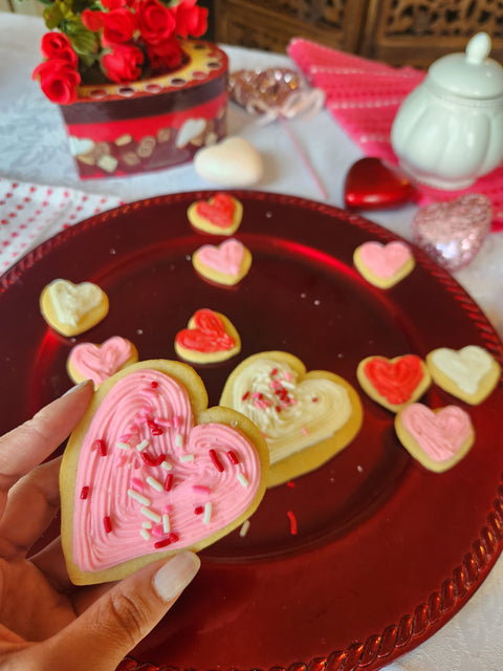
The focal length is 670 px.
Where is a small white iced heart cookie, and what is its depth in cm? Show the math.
Location: (293, 411)
Endpoints: (237, 366), (342, 449)
Apparent span = √((342 - 237)² + (449 - 366)²) = 134 px
Real span ≈ 5.0 cm
Depth = focal length × real span / apparent span = 670 × 5.0 / 134 = 25.0 cm
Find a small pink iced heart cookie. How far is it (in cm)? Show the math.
Location: (154, 473)
Endpoints: (68, 574), (217, 408)
Apparent span = √((217 - 68)² + (574 - 408)²) = 223 px
Real span ≈ 7.0 cm
Depth = focal length × real span / apparent span = 670 × 7.0 / 223 = 21.0 cm
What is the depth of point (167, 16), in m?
0.304
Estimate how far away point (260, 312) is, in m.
0.283
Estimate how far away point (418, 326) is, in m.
0.280
